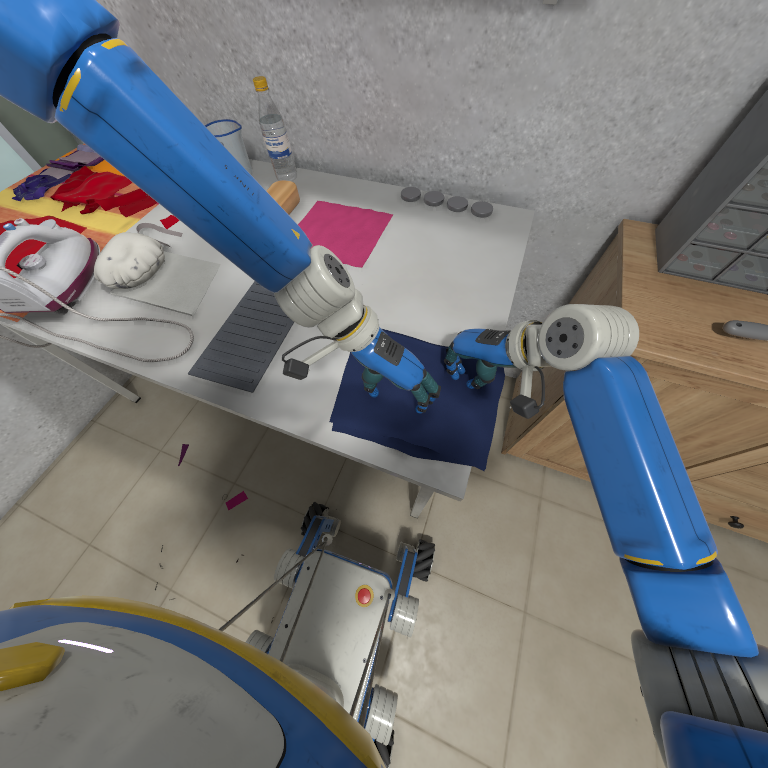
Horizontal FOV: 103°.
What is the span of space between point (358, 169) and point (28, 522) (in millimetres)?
1818

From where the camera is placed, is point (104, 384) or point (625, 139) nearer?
point (625, 139)

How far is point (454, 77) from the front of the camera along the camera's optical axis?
2.184 ft

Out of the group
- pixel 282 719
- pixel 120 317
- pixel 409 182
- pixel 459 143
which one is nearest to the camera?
pixel 282 719

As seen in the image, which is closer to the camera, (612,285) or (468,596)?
(612,285)

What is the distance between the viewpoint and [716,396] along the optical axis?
0.617 metres

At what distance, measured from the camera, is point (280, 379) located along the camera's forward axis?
1.835 feet

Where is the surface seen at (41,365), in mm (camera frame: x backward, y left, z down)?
(-1188, 1343, -73)

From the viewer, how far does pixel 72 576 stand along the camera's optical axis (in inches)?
43.67

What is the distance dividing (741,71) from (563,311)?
67.4 cm

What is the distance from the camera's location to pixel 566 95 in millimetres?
626

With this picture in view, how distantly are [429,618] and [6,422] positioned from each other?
67.21 inches

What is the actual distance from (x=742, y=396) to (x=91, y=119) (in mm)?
991

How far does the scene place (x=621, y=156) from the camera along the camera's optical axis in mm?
672

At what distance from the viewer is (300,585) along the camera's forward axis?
0.789 m

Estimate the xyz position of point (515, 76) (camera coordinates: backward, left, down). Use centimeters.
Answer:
(-63.1, -27.4, -64.0)

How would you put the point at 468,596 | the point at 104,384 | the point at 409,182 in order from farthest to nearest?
the point at 104,384 > the point at 468,596 > the point at 409,182

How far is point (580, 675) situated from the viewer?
938 millimetres

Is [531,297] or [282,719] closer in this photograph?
[282,719]

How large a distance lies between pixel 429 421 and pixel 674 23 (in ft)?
2.590

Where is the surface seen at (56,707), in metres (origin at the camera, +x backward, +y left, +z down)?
(-0.122, 0.132, 0.131)

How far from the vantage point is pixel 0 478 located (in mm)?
1175

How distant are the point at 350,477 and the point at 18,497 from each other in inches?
53.90
